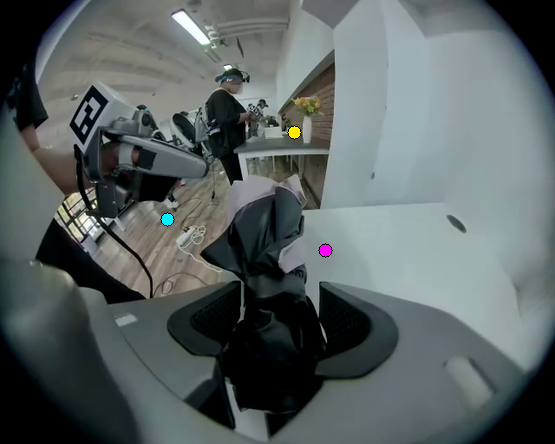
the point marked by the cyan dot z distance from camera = 146.2 cm.
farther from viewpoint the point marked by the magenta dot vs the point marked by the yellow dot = The point marked by the yellow dot.
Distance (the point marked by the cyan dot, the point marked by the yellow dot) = 249.4 cm.
